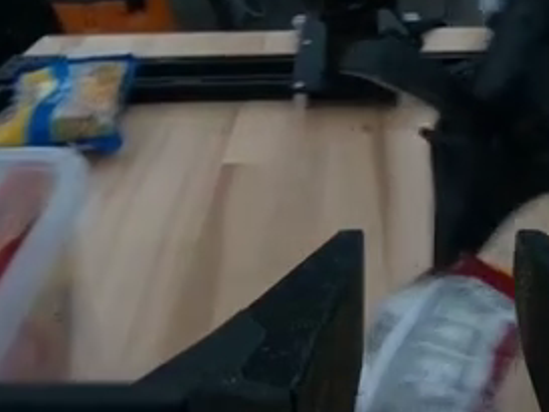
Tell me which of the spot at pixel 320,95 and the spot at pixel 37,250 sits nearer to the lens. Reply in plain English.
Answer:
Of the spot at pixel 320,95 and the spot at pixel 37,250, nearest the camera position is the spot at pixel 37,250.
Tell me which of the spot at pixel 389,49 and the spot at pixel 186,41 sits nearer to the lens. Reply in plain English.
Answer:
Of the spot at pixel 389,49 and the spot at pixel 186,41, nearest the camera position is the spot at pixel 389,49.
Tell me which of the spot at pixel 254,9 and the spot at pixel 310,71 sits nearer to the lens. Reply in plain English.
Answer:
Of the spot at pixel 254,9 and the spot at pixel 310,71, nearest the camera position is the spot at pixel 310,71.
